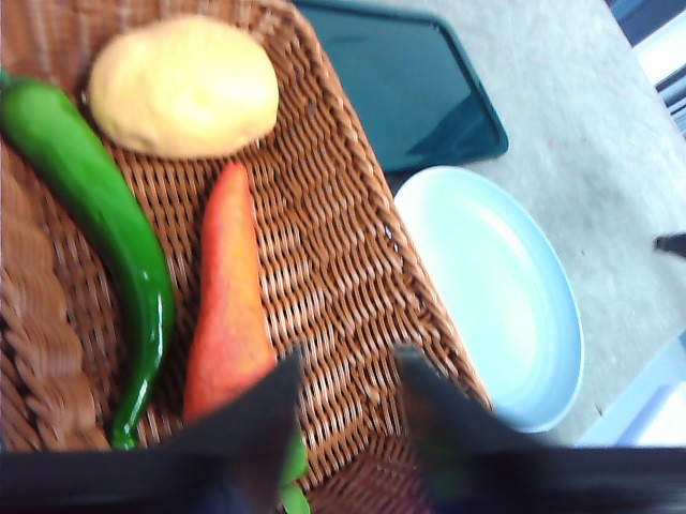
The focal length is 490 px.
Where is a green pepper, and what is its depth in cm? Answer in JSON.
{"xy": [44, 125], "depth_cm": 20.4}
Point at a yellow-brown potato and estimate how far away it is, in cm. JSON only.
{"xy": [182, 88], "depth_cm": 22.2}
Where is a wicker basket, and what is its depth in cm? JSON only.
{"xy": [348, 291], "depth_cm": 28.4}
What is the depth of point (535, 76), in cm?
60.5
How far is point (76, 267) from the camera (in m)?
0.22
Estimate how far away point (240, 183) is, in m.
0.26
